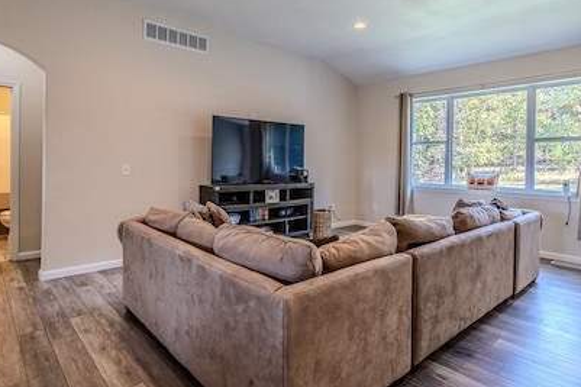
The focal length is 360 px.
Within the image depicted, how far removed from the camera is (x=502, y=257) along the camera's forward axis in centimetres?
273

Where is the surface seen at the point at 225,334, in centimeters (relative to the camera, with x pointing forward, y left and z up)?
(175, 28, -63)

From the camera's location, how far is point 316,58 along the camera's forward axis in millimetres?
5712

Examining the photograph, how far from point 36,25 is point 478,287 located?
177 inches

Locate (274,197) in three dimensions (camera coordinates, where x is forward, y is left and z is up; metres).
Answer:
(4.99, 0.18, -0.03)

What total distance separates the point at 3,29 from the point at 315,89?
3.83m

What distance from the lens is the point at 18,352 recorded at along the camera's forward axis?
2494mm

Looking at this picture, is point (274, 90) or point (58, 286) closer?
point (58, 286)

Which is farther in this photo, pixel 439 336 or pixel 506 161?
pixel 506 161

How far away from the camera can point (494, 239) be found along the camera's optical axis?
2615mm

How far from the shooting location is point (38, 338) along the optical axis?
2672 mm

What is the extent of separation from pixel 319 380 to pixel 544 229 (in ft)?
13.8

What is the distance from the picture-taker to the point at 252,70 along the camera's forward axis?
498 centimetres

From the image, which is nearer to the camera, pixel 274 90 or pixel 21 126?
pixel 21 126

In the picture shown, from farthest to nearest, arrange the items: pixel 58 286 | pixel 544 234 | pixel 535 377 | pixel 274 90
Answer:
1. pixel 274 90
2. pixel 544 234
3. pixel 58 286
4. pixel 535 377

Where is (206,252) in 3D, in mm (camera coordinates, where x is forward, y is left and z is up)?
(2054, 438, -310)

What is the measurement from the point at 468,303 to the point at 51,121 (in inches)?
159

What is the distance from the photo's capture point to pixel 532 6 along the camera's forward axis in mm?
3289

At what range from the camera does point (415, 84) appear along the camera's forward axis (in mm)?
5516

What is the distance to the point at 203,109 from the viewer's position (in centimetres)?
461

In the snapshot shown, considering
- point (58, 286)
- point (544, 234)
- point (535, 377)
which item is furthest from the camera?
point (544, 234)

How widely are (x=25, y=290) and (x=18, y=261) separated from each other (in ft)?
3.89

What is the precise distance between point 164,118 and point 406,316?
11.6 feet
